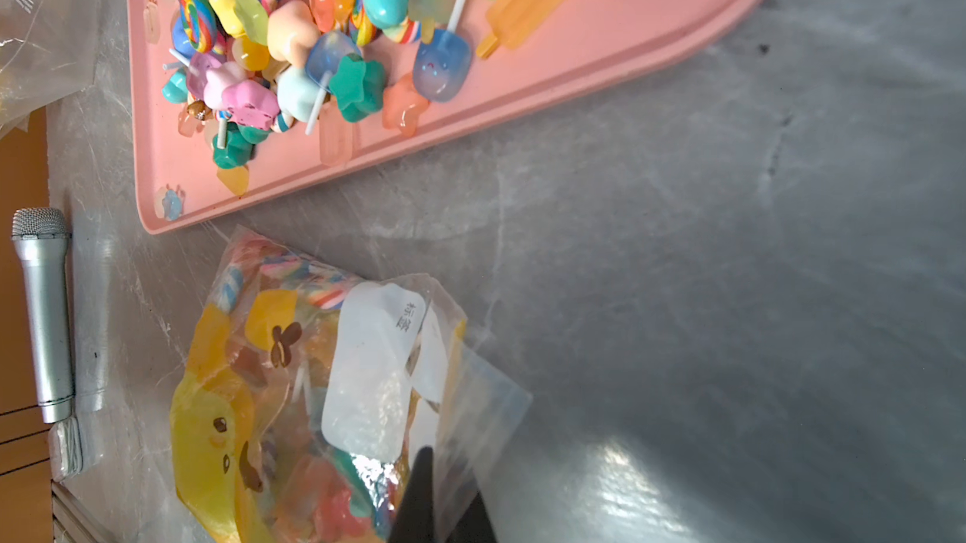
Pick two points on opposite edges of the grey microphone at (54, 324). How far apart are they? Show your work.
True size ≈ 23.0 cm
Edge pixels: (36, 207), (69, 415)
Size in pixels = √((69 − 36)² + (415 − 207)²) = 211 px
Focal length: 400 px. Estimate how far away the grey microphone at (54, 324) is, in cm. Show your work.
Depth = focal length × true size / size in pixels = 400 × 23.0 / 211 = 43.6 cm
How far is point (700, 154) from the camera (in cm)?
10.1
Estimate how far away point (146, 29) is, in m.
0.310
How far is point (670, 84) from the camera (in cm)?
10.4
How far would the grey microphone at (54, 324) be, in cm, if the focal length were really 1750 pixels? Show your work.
Depth = focal length × true size / size in pixels = 1750 × 23.0 / 211 = 190.8 cm
